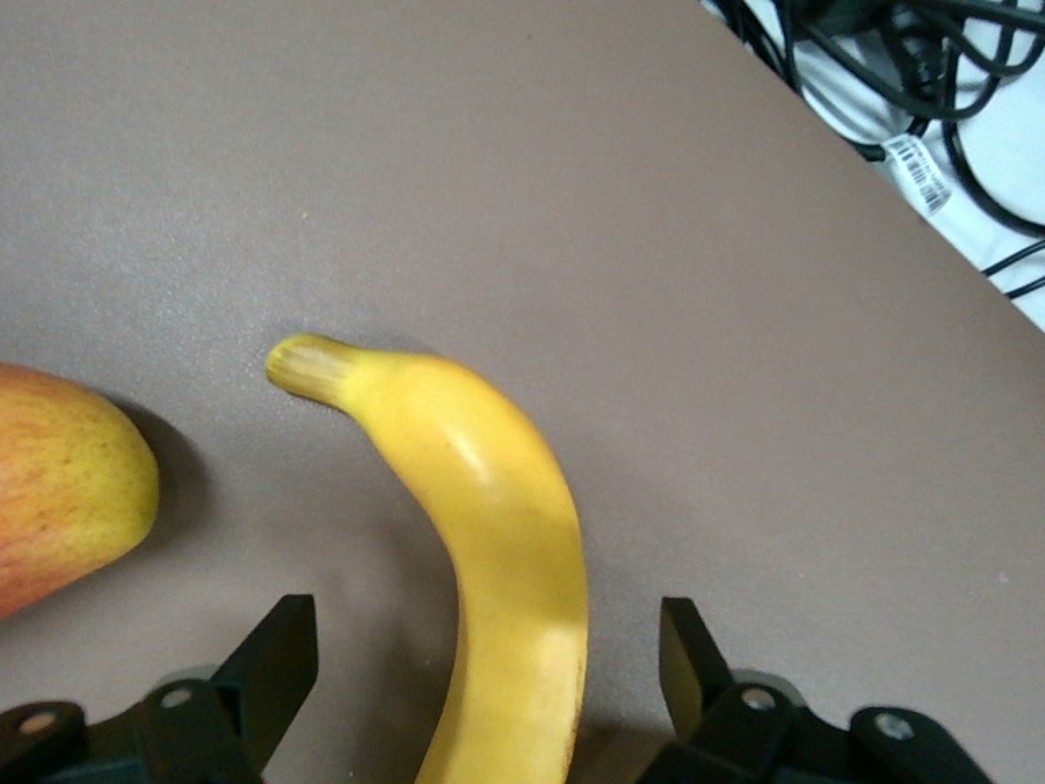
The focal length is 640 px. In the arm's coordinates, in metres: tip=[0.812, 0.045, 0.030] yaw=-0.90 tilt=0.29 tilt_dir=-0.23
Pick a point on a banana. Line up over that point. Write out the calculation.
Banana: pixel (469, 456)
Where the gripper would land: (488, 638)
Error right in the picture: about -0.005 m
Error up in the picture: about 0.047 m
Picture right, in the arm's axes = (cos(yaw), sin(yaw)) = (cos(-0.90), sin(-0.90)) = (0.622, -0.783)
Picture up, in the arm's axes = (-sin(yaw), cos(yaw)) = (0.783, 0.622)
Move = error right * picture right + error up * picture up = -0.005 * (0.622, -0.783) + 0.047 * (0.783, 0.622) = (0.034, 0.033) m
Target = tip + move = (0.812, 0.045) + (0.034, 0.033) = (0.846, 0.078) m
Length of the move = sqrt(0.034^2 + 0.033^2) = 0.047 m
Lined up to begin with (within 0.02 m)? 0.047 >= 0.02, so no
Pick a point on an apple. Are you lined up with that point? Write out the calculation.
Apple: pixel (77, 464)
Where the gripper would land: (488, 638)
Error right in the picture: about -0.092 m
Error up in the picture: about 0.048 m
Picture right, in the arm's axes = (cos(yaw), sin(yaw)) = (cos(-0.90), sin(-0.90)) = (0.622, -0.783)
Picture up, in the arm's axes = (-sin(yaw), cos(yaw)) = (0.783, 0.622)
Move = error right * picture right + error up * picture up = -0.092 * (0.622, -0.783) + 0.048 * (0.783, 0.622) = (-0.020, 0.102) m
Target = tip + move = (0.812, 0.045) + (-0.020, 0.102) = (0.792, 0.147) m
Length of the move = sqrt((-0.020)^2 + 0.102^2) = 0.104 m
Lined up (within 0.02 m)? 0.104 >= 0.02, so no
